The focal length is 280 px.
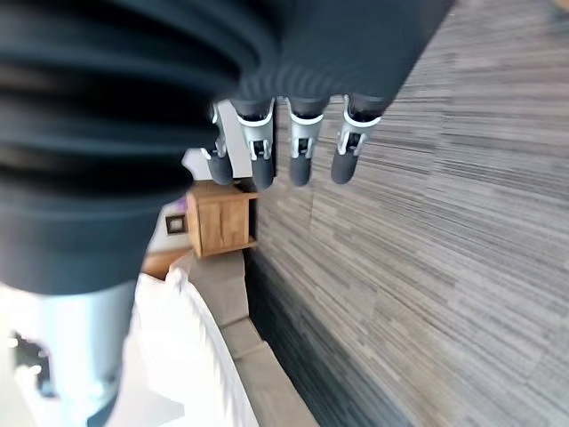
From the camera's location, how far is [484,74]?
56.3 cm

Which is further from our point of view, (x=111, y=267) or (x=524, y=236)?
(x=524, y=236)

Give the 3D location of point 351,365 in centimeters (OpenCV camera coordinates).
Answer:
(29.4, 50.5, 103.0)

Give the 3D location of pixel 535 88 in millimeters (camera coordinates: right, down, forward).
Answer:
(477, -250, 500)

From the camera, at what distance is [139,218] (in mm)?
82

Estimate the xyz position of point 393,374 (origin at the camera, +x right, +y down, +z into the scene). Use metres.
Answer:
(0.381, 0.460, 0.877)

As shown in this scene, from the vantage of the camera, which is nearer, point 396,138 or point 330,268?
point 396,138

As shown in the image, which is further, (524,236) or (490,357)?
(490,357)

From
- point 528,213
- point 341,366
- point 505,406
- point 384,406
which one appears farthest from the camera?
point 341,366

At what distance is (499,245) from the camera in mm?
594

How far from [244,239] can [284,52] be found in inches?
59.37

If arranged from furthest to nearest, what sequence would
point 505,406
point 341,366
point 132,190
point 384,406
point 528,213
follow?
point 341,366 → point 384,406 → point 505,406 → point 528,213 → point 132,190

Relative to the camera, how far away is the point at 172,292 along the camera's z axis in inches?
54.82

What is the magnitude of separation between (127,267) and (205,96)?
64 millimetres

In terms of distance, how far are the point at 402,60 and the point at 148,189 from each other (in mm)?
88

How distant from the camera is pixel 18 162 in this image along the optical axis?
0.198ft

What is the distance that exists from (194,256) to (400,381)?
113.7 cm

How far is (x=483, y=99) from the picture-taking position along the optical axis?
0.572 metres

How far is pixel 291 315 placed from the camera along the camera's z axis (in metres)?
1.331

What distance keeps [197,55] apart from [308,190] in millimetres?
1040

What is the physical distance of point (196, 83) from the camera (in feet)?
0.220

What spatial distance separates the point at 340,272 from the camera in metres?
1.004

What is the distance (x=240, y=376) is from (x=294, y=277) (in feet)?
1.472
